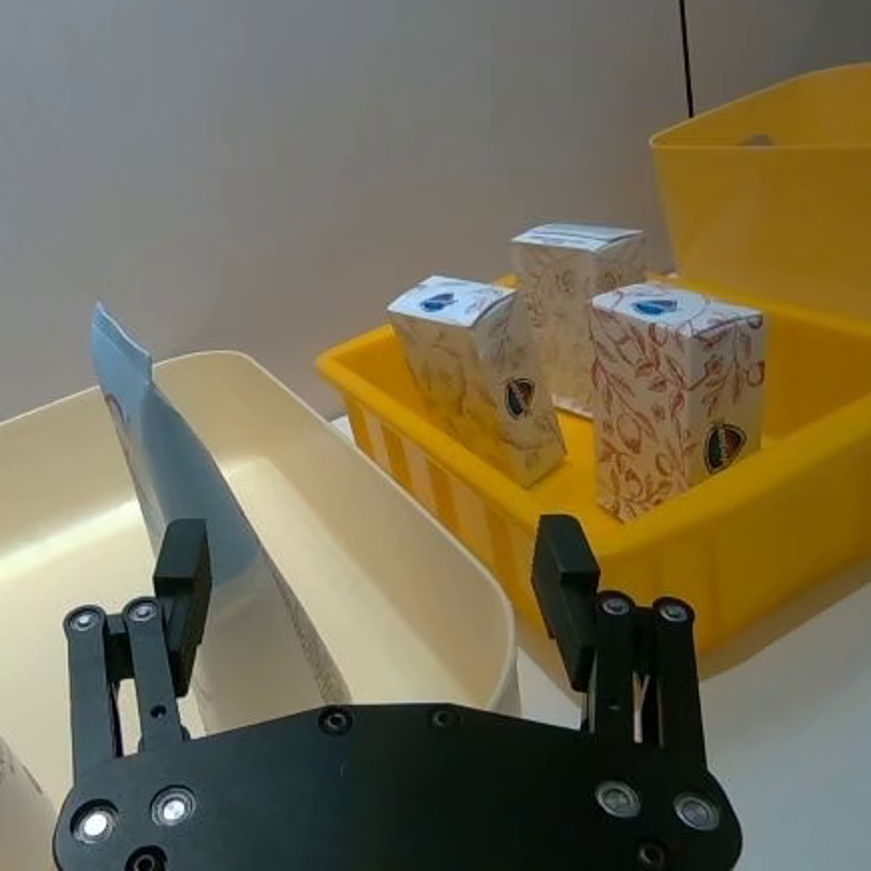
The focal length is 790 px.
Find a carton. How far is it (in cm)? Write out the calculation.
Position in the image: (679, 355)
Edge pixels: (595, 402), (761, 402)
Apparent size = 761 - 595 = 166 px
Real size ≈ 6.5 cm
Distance = focal length × real size / apparent size = 790 × 6.5 / 166 = 30.9 cm
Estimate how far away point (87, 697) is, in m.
0.147
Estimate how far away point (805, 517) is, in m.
0.272
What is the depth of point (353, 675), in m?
0.319
